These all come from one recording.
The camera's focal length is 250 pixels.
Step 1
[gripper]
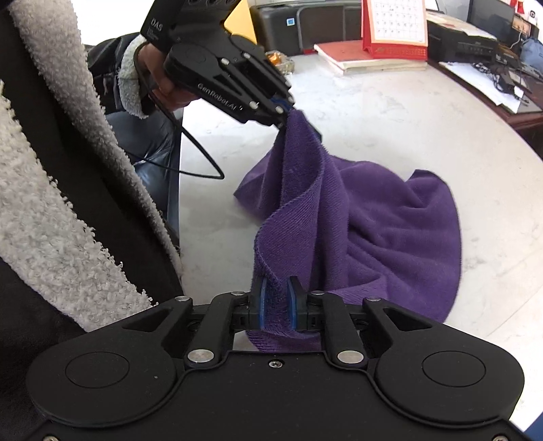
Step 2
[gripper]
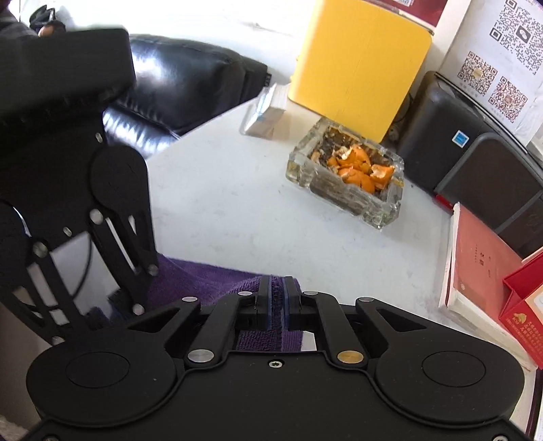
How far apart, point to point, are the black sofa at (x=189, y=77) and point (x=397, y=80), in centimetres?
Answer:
The distance is about 48 centimetres.
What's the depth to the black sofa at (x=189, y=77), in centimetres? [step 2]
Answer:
That's 53 centimetres.
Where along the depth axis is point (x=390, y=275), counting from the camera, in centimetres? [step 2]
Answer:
Roughly 25 centimetres from the viewpoint.
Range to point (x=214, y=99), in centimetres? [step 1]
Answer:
Its depth is about 18 centimetres.
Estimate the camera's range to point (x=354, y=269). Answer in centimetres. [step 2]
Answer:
Close to 24 centimetres.
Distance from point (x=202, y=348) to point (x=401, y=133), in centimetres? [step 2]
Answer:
It comes to 43 centimetres.
